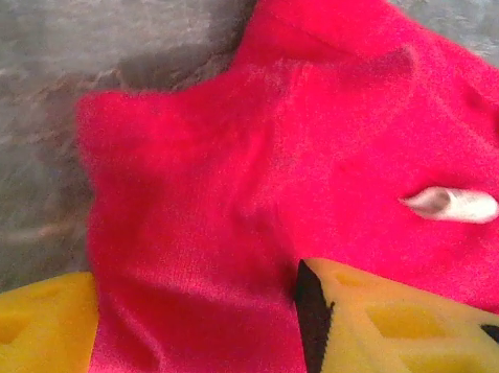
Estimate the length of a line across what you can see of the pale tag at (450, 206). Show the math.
Real span ~ 1.1 cm
Edges: (449, 220), (452, 188)
Span in the image = sqrt((452 - 449)**2 + (220 - 188)**2) = 32 px
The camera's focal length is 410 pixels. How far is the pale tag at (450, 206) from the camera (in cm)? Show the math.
Distance = focal length * real span / span in the image = 410 * 1.1 / 32 = 14.1 cm
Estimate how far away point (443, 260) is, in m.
0.146
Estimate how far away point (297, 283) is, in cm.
9.3
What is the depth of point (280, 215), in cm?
10.3
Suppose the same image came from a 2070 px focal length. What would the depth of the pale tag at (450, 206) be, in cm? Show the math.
Distance = focal length * real span / span in the image = 2070 * 1.1 / 32 = 71.2 cm
